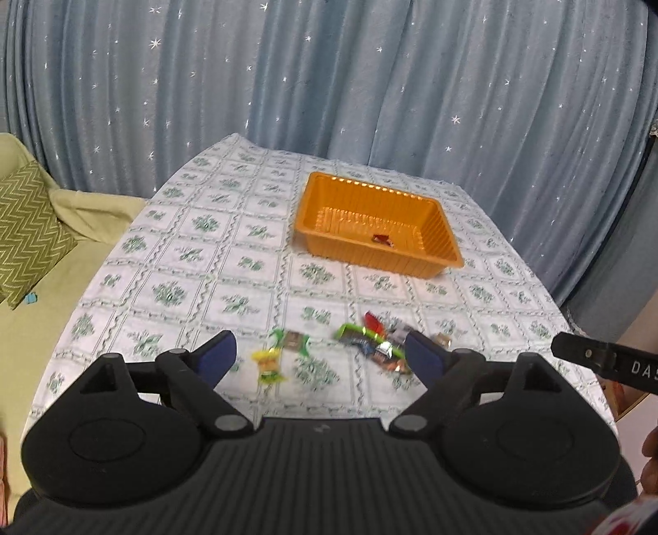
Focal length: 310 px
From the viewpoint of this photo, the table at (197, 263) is 434 millimeters away.
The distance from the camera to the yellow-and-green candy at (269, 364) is 317 millimeters.
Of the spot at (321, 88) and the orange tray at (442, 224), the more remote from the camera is the spot at (321, 88).
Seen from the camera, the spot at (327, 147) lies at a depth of 925 millimeters.
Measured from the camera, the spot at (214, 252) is 462 millimeters away.
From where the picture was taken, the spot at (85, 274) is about 773 millimeters away.
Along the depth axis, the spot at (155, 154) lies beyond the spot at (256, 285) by 451 millimeters.
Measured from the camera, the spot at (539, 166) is 873 millimeters away.
